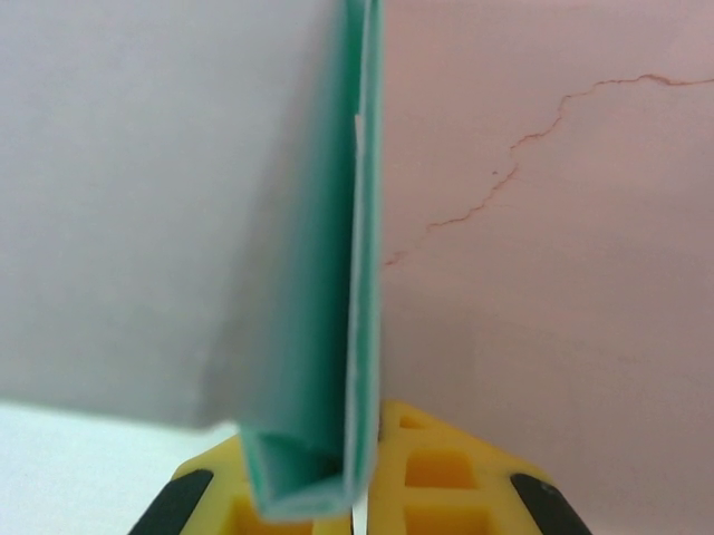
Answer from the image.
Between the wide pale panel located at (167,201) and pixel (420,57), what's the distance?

I get 9.5 cm.

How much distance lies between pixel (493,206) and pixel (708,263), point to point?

About 6.0 cm.

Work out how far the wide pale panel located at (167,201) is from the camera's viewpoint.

I'd estimate 14.2 cm.

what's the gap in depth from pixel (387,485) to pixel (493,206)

7.0 cm.

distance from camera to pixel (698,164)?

The depth is 12.4 cm.

